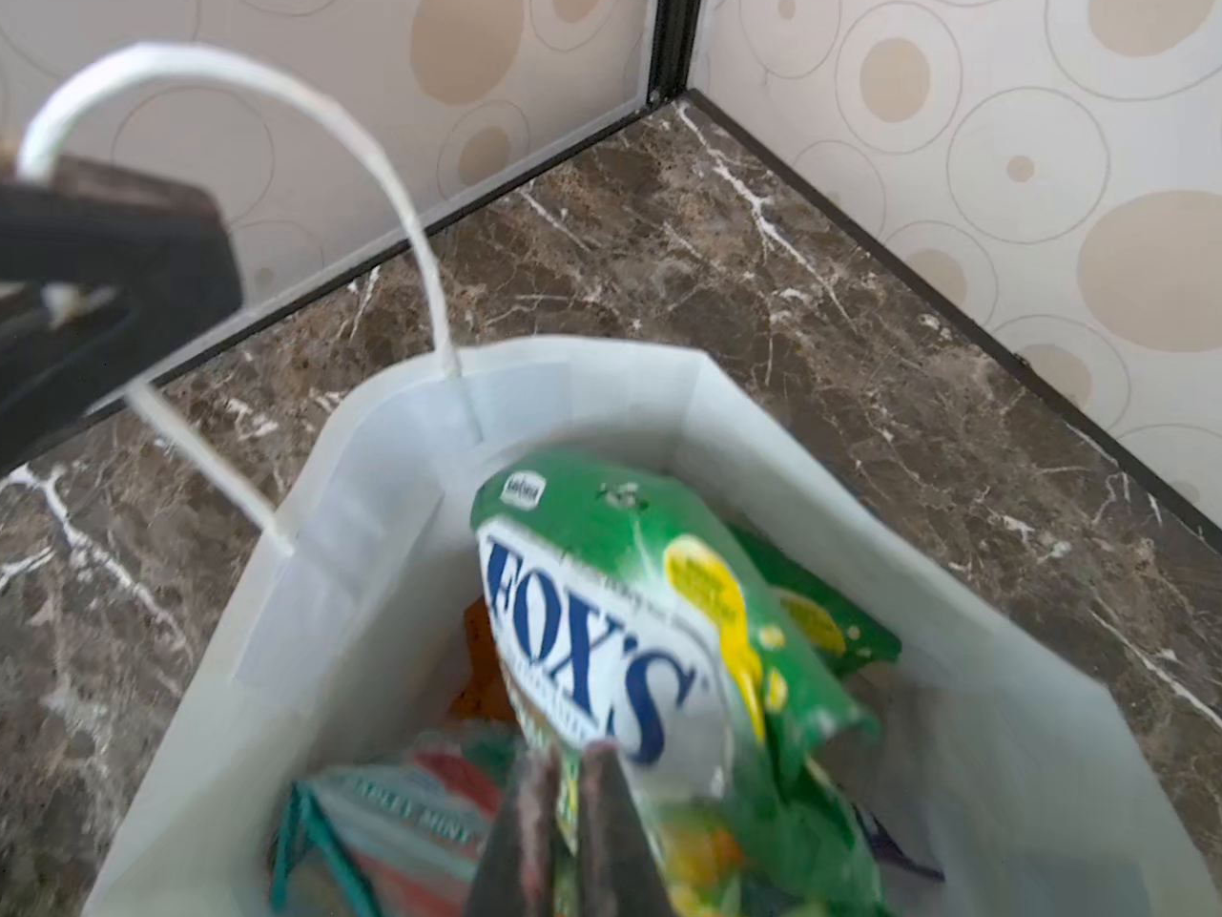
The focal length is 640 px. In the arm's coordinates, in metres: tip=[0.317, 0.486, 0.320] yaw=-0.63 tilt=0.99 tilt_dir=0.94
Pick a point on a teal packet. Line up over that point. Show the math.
Teal packet: pixel (383, 830)
Where the gripper would land: (562, 806)
Gap right in the picture ~ -0.049 m
Gap up in the picture ~ -0.007 m
Picture right, in the arm's axes = (cos(yaw), sin(yaw)) = (cos(-0.63), sin(-0.63)) = (0.808, -0.589)
Picture up, in the arm's axes = (-sin(yaw), cos(yaw)) = (0.589, 0.808)
Move = gap right * picture right + gap up * picture up = -0.049 * (0.808, -0.589) + (-0.007) * (0.589, 0.808) = (-0.044, 0.023) m
Target = tip + move = (0.317, 0.486) + (-0.044, 0.023) = (0.273, 0.509) m
Length of the move = sqrt((-0.044)**2 + 0.023**2) = 0.050 m
Lined up before moving (within 0.02 m)? 0.050 >= 0.02, so no
